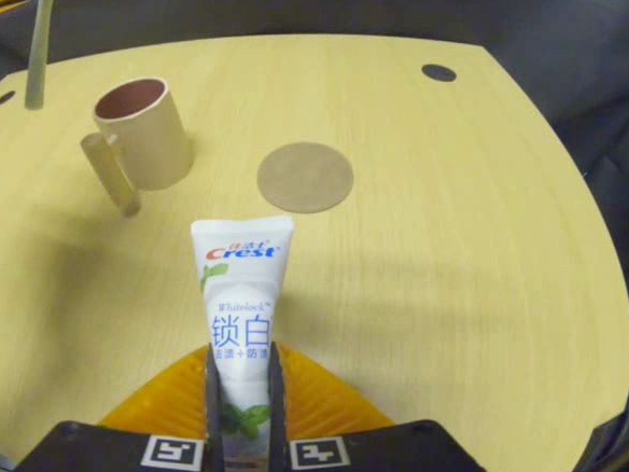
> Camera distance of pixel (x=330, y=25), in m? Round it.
0.53 meters
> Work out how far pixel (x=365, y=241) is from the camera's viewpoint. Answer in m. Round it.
0.30 meters
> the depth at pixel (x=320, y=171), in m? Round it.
0.34 meters
